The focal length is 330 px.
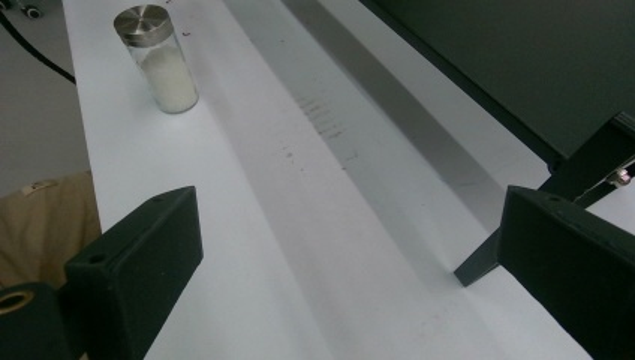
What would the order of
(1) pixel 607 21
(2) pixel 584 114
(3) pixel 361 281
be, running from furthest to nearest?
1. (3) pixel 361 281
2. (1) pixel 607 21
3. (2) pixel 584 114

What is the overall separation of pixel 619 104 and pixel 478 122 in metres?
0.246

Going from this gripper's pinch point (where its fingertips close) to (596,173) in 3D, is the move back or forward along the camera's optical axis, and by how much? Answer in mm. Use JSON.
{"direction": "forward", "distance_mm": 51}

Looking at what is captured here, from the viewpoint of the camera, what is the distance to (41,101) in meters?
1.299

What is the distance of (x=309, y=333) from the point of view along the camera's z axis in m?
0.282

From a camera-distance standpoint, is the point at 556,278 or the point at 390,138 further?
the point at 390,138

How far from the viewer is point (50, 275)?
1.503ft

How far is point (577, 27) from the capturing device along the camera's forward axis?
8.70 inches

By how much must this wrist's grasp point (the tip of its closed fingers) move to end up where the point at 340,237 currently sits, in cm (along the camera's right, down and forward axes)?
(1.6, 5.3, 22.2)

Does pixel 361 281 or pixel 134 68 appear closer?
pixel 361 281

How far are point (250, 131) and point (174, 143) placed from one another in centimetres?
9.4

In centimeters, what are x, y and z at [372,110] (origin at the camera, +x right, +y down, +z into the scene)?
(7.4, -9.3, 43.8)

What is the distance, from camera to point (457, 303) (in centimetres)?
30.0

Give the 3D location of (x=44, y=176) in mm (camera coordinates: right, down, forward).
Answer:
(-929, -12, 1100)

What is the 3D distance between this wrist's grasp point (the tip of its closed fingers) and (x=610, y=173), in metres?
0.143

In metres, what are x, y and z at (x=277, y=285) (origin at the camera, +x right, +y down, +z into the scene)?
(-0.037, 0.099, 0.305)

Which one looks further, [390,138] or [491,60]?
[390,138]

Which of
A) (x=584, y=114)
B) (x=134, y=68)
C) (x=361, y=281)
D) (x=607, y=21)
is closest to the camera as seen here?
(x=584, y=114)

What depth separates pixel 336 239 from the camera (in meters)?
0.333

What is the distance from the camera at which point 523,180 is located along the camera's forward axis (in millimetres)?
381

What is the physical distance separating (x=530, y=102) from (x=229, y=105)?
347mm

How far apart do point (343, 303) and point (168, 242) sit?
25.0cm

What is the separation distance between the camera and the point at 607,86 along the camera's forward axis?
0.197 meters

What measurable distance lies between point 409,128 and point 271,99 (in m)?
0.189

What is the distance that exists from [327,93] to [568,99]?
11.86 inches

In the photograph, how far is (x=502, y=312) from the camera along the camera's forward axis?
0.297m

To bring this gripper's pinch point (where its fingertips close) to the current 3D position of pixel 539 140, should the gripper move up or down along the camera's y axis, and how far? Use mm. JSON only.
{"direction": "up", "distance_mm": 30}
